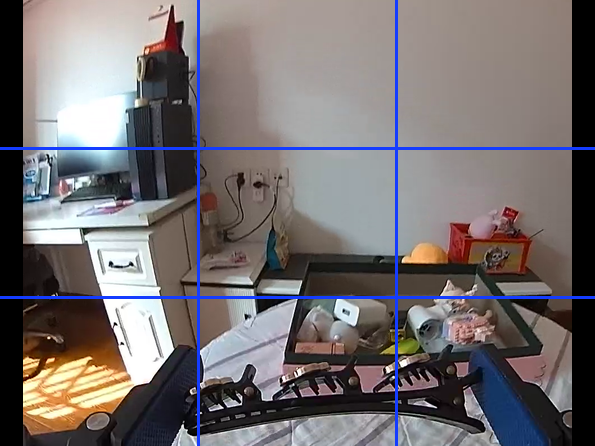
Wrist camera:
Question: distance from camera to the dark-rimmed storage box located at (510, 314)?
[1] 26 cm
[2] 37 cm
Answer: 2

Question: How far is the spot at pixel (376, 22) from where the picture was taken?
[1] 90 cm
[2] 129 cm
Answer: 2

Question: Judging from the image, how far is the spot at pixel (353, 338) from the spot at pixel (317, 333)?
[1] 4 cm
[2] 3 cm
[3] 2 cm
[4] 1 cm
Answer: 1

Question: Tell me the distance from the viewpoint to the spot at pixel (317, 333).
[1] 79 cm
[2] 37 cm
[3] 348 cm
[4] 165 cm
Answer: 2

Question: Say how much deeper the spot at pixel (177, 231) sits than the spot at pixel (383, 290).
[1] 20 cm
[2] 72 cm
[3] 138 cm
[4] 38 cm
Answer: 2

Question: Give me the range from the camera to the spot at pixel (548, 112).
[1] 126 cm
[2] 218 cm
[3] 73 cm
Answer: 1

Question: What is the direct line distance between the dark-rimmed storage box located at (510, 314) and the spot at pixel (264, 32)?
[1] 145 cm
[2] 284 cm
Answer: 1

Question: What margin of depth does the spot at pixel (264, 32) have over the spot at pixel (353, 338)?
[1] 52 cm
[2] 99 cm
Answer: 2

